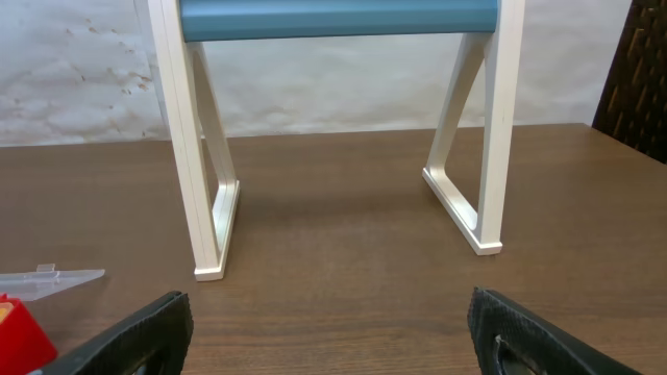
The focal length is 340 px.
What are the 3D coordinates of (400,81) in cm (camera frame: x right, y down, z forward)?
(12.3, -19.1, 60.3)

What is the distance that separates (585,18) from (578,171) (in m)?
0.28

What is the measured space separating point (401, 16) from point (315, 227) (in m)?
0.24

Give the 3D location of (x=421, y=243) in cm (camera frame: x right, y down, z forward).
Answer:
(10.0, 5.9, 37.9)

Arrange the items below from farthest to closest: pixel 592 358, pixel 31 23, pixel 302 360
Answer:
pixel 31 23 → pixel 302 360 → pixel 592 358

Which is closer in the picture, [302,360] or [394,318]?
[302,360]

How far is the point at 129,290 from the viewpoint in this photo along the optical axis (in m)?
0.33

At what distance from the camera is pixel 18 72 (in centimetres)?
54.9

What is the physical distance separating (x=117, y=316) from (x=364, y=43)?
1.669 ft

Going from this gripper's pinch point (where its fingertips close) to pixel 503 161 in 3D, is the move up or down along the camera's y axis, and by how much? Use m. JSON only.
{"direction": "up", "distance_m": 0.056}

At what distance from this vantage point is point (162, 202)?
45.4 centimetres

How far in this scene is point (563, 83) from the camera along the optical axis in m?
0.63

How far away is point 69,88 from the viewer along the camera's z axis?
56.6 centimetres

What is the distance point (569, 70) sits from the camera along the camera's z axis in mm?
616

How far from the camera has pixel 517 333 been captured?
0.247 feet

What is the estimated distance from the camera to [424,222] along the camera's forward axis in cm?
40.9

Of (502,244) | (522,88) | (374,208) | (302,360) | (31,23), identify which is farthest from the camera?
(522,88)

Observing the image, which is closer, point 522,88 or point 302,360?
point 302,360

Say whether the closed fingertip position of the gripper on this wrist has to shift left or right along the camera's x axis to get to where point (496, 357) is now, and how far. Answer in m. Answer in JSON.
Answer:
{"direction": "right", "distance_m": 0.040}

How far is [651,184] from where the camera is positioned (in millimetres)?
470

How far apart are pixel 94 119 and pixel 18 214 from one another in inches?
8.74

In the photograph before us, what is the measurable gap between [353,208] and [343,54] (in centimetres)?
28.8

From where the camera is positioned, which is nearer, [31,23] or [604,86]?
[31,23]

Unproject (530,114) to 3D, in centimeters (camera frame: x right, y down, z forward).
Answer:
(38.3, -14.5, 65.2)

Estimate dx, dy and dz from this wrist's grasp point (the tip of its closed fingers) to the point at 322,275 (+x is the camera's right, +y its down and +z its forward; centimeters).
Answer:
(-0.9, 5.5, 24.2)

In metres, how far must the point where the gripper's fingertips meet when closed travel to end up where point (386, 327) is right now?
0.21

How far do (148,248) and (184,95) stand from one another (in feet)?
0.63
